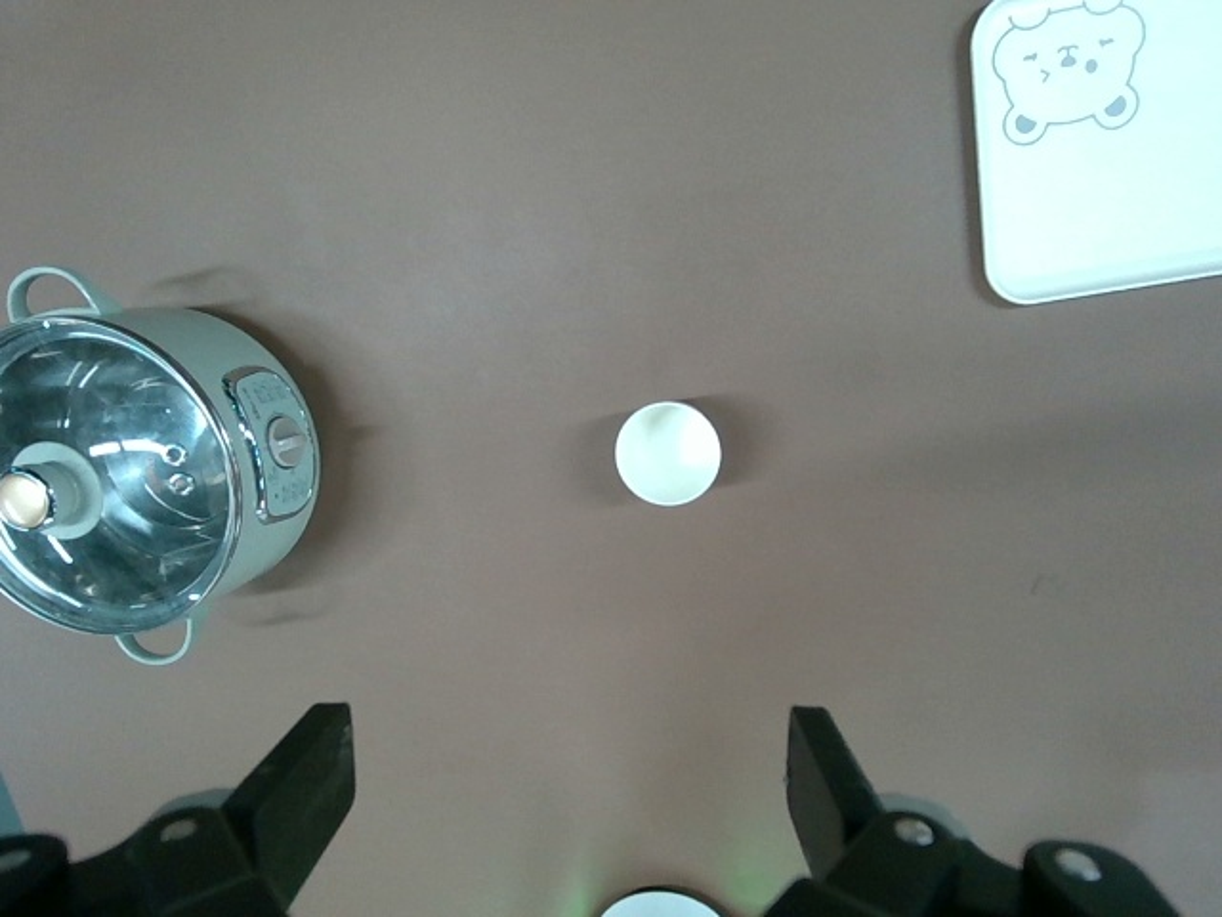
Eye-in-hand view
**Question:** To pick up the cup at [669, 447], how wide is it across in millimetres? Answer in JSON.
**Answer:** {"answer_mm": 79}

